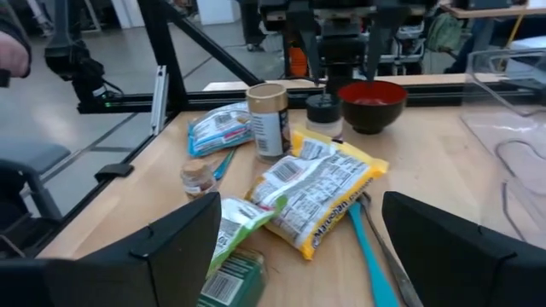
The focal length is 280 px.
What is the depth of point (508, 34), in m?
1.812
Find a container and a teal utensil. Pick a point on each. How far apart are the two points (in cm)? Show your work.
Container: at (266, 94), depth ≈ 39.0 cm
Teal utensil: at (381, 290), depth ≈ 24.4 cm
Offset in the image plane ≈ 23.3 cm
Depth offset = 39.0 - 24.4 = 14.6 cm
Distance = √(offset in the image plane² + depth offset²) = √(23.3² + 14.6²) = 27.5 cm
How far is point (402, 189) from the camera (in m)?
0.357
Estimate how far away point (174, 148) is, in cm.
50.7
